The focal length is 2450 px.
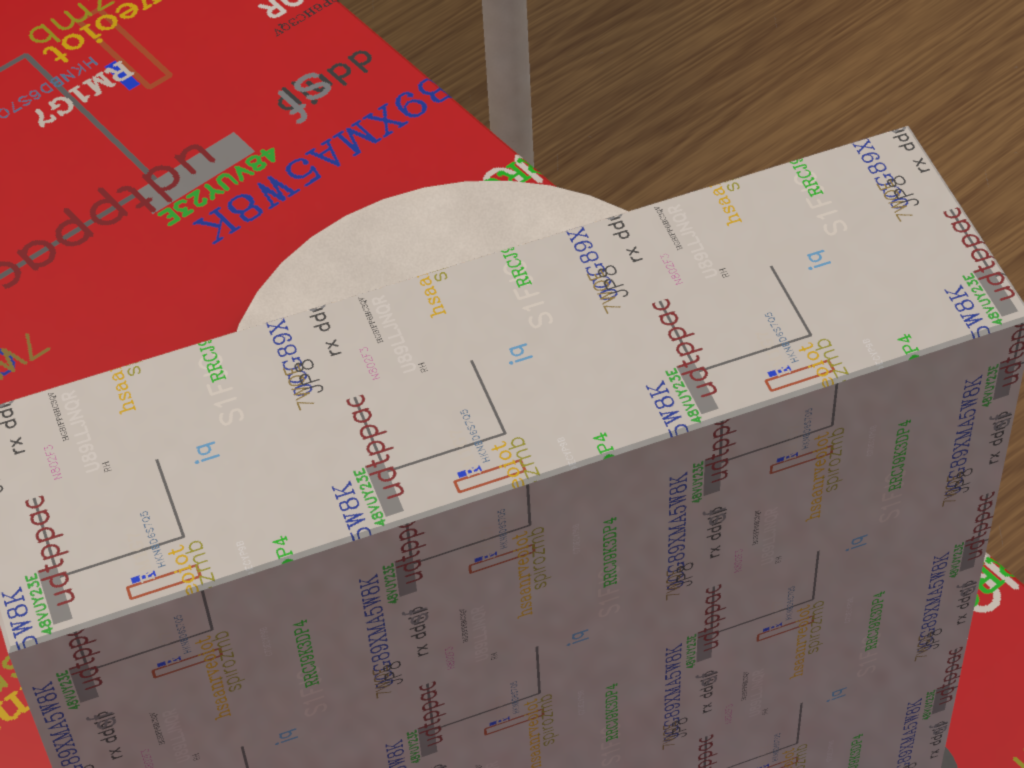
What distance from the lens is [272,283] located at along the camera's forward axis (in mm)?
879

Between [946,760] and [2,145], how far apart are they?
447mm

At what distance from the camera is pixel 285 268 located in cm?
88.3

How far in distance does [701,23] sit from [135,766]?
1.470m

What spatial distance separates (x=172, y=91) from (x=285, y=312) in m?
0.139

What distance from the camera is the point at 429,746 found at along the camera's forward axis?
20.56 inches

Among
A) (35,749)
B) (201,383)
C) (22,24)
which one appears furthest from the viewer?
(22,24)

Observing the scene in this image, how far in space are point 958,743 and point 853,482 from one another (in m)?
0.301

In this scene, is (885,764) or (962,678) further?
(962,678)

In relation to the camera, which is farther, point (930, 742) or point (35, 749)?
point (35, 749)

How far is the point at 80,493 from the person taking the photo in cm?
46.2

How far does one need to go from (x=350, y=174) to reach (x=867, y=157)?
1.486ft

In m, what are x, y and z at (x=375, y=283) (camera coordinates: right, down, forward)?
(-0.050, -0.036, 0.891)

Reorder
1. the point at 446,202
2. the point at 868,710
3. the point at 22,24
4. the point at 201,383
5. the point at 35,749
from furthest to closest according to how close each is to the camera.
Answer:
the point at 22,24 → the point at 446,202 → the point at 35,749 → the point at 868,710 → the point at 201,383

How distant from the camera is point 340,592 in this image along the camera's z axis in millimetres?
466

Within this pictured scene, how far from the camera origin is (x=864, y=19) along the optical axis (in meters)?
1.892

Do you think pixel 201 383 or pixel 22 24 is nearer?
pixel 201 383

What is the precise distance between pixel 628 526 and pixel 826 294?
0.198 ft

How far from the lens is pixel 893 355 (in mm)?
475

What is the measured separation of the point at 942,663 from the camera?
57.9cm

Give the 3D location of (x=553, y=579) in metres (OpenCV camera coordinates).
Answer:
(0.008, 0.039, 0.489)

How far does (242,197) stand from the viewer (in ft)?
3.059

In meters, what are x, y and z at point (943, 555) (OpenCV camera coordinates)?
(0.095, 0.038, 0.539)
